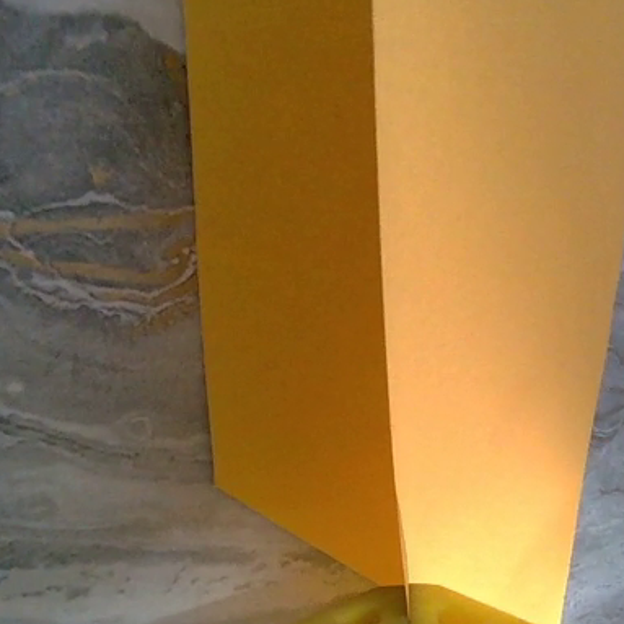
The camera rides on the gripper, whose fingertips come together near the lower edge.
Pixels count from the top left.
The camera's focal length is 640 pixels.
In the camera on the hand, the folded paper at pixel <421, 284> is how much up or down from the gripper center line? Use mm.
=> 41 up
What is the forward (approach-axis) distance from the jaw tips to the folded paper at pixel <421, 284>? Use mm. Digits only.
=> 33
